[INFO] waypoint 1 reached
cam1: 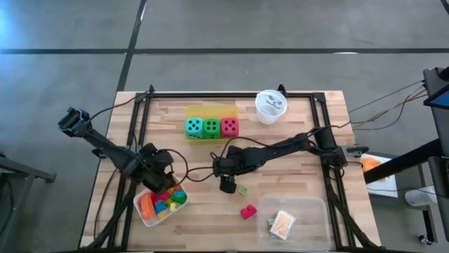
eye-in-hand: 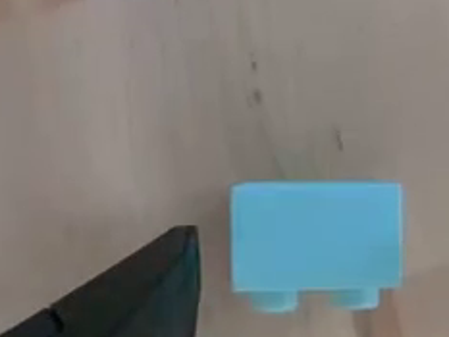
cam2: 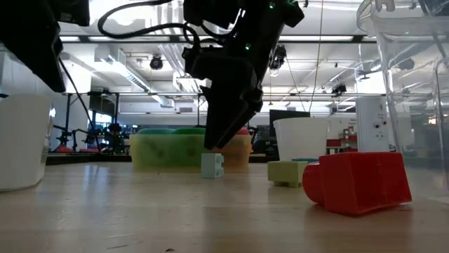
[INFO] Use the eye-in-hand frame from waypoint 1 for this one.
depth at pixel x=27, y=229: 150 mm.
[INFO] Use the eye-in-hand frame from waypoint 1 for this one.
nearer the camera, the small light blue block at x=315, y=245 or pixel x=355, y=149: The small light blue block at x=315, y=245.
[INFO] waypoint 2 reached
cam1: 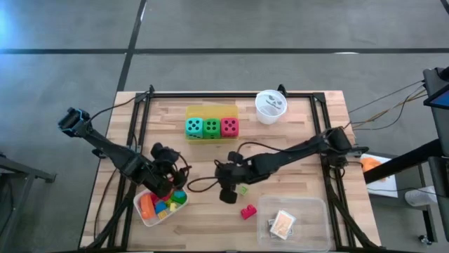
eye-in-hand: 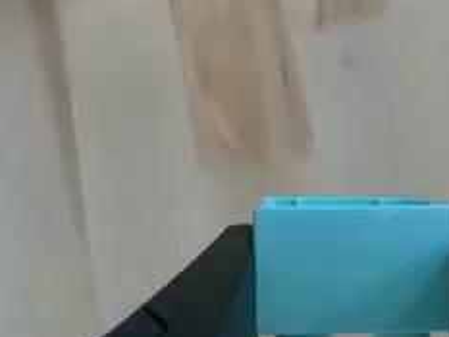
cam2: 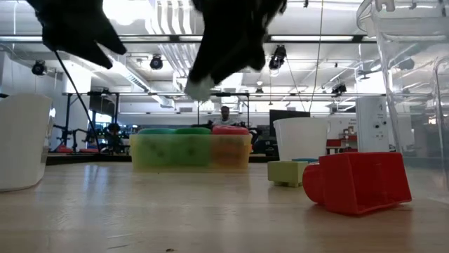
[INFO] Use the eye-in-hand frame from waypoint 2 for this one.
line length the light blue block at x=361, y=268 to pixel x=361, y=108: 148 mm.
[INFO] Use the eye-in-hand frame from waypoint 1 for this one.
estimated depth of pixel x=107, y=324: 73 mm.
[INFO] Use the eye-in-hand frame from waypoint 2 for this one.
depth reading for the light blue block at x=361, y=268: 92 mm.
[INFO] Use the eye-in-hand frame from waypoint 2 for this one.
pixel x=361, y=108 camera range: 231 mm.
